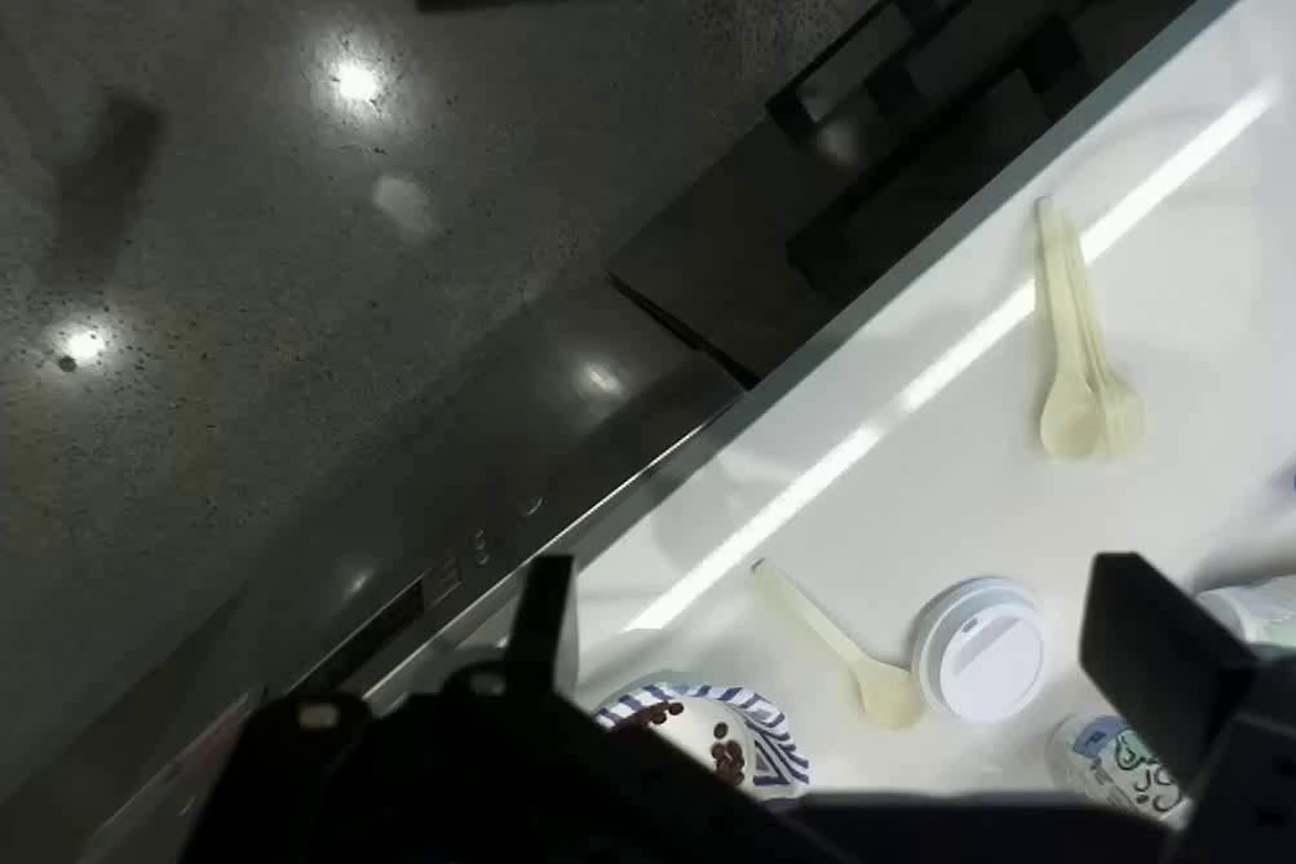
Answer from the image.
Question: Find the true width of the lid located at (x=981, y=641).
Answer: Around 7.8 centimetres across.

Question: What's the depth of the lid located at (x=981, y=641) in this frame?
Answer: Maybe 54.9 centimetres.

